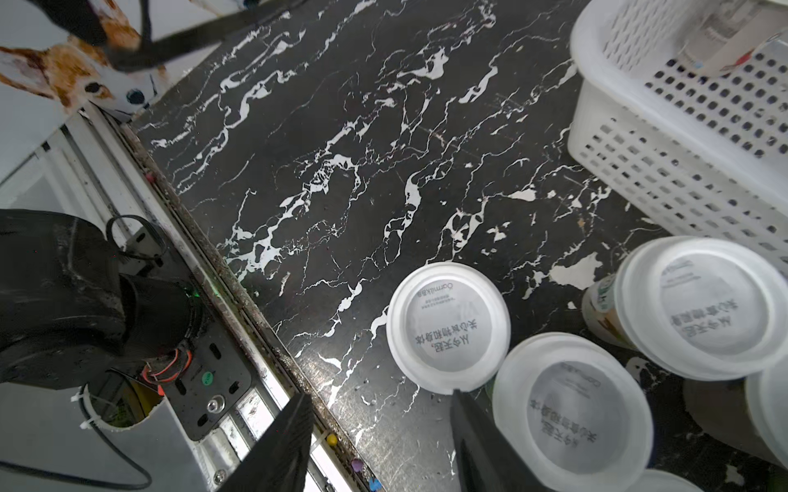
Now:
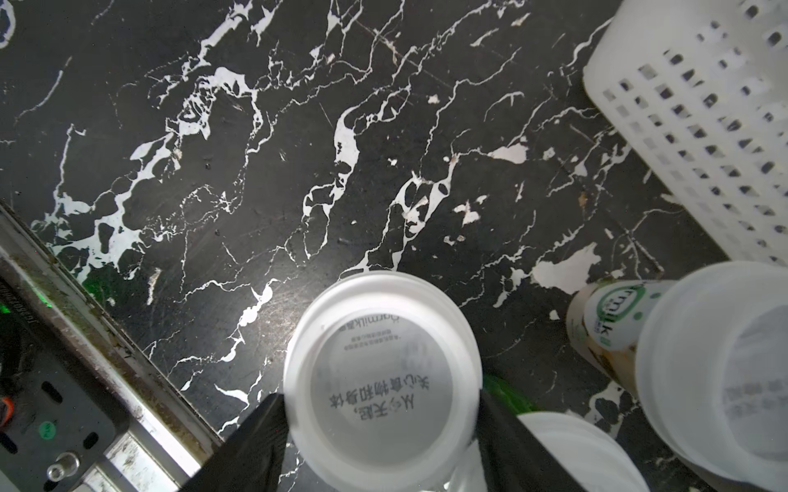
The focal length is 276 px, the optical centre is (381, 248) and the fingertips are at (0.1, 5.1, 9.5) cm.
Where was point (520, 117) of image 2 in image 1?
[528, 172]
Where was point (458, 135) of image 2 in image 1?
[486, 185]
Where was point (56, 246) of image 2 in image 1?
[228, 258]
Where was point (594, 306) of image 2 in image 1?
[596, 289]
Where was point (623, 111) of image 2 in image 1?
[595, 163]
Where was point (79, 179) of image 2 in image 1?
[248, 218]
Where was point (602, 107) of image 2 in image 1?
[583, 164]
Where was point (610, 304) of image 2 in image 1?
[605, 283]
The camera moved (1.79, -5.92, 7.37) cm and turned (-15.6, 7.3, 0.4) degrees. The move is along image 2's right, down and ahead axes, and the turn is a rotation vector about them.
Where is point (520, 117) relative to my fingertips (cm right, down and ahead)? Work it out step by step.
Match in image 1: (528, 172)
Lens distortion: small
Without the rotation = (528, 172) rotated by (15.6, -7.3, -0.4) degrees = (499, 89)
Parallax in y = 89 - 117 = -28 px
Pixels from centre = 89 - 248 = -159 px
Depth = (focal length · move down - pixels from centre · move ahead) / parallax = (276 · (-5.92) - (-159) · 7.37) / (-28) = (-1633.92 - (-1171.83)) / (-28) = -462.09 / (-28) = 16.5 cm
Right of the camera ≈ 8.4 cm
Down from the camera ≈ -7.3 cm
Offset = (right, down, depth) - fingertips = (8.4, -7.3, 16.5) - (0.1, 5.1, 9.5) = (8.3, -12.4, 7.0) cm
If I closed now, would that point be between the fingertips? no
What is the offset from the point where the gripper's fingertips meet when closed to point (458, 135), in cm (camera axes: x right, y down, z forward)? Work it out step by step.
Match in image 1: (486, 185)
Lens distortion: small
Without the rotation = (486, 185) rotated by (15.6, -7.3, -0.4) degrees = (455, 102)
Parallax in y = 102 - 135 = -33 px
Pixels from centre = 102 - 248 = -146 px
Depth = (focal length · move down - pixels from centre · move ahead) / parallax = (276 · (-5.92) - (-146) · 7.37) / (-33) = (-1633.92 - (-1076.02)) / (-33) = -557.9 / (-33) = 16.9 cm
Right of the camera ≈ 4.7 cm
Down from the camera ≈ -6.5 cm
Offset = (right, down, depth) - fingertips = (4.7, -6.5, 16.9) - (0.1, 5.1, 9.5) = (4.6, -11.6, 7.4) cm
If I closed now, would that point be between the fingertips? no
